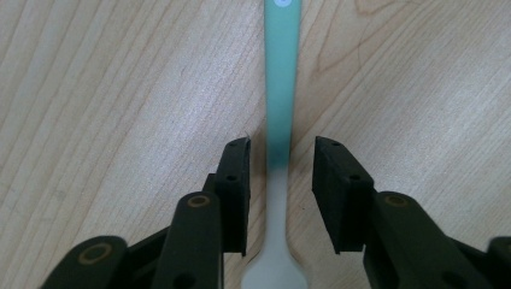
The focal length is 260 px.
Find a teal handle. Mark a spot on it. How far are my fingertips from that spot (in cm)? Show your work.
Where the fingertips would meet: at (277, 162), depth ≈ 11.4 cm
Teal handle: at (277, 105), depth ≈ 11.0 cm
Forward = object depth - fingertip depth = 11.0 - 11.4 = -0.4 cm
Right of the fingertips ≈ 0.0 cm
Down from the fingertips ≈ -2.4 cm
Total distance = √(forward² + right² + down²) = √((-0.4)² + 0.0² + (-2.4)²) = 2.4 cm
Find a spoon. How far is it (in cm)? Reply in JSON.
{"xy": [274, 271], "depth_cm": 12.5}
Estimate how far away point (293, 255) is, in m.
0.126
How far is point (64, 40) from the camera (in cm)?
11.3
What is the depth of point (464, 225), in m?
0.120
